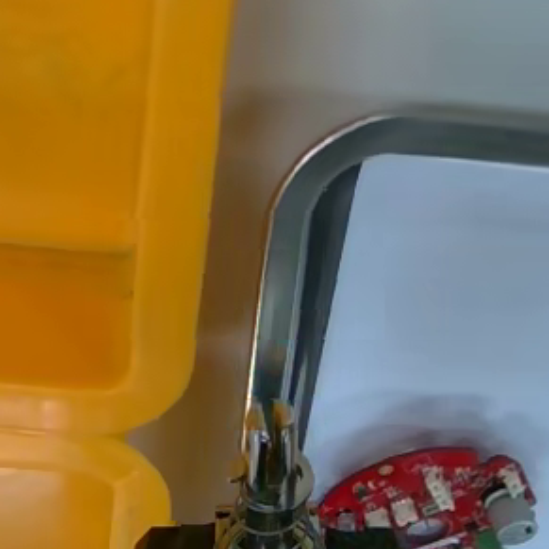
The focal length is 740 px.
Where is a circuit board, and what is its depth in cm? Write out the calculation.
Location: (444, 510)
Edges: (319, 509), (532, 514)
Span in the image = √((532 - 319)² + (514 - 509)²) = 213 px
True span ≈ 8.1 cm
Depth = focal length · true span / span in the image = 740 · 8.1 / 213 = 28.1 cm
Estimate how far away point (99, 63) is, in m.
0.22
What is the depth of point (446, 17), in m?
0.23
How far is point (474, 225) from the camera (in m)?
0.25
